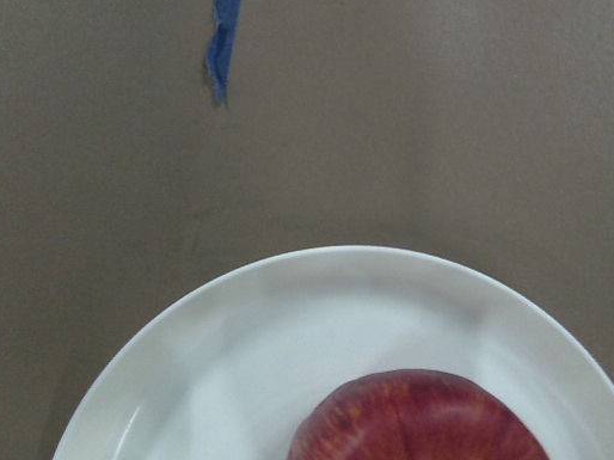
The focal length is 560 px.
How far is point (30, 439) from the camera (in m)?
0.181
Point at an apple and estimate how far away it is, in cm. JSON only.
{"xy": [422, 452], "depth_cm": 12.6}
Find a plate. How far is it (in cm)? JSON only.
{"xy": [212, 386], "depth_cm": 17.6}
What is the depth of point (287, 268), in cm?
17.1
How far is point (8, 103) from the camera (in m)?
0.194
